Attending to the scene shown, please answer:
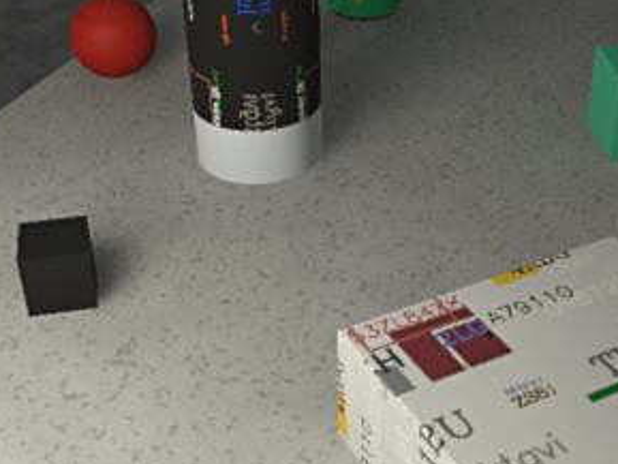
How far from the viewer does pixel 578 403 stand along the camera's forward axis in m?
0.448

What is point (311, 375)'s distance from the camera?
1.860 ft

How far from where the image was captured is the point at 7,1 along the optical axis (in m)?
2.803

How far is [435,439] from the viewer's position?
0.432 meters

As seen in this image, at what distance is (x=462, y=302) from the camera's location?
0.507 metres

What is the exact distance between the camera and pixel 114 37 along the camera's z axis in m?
0.831

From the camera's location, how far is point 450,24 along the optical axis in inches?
37.26
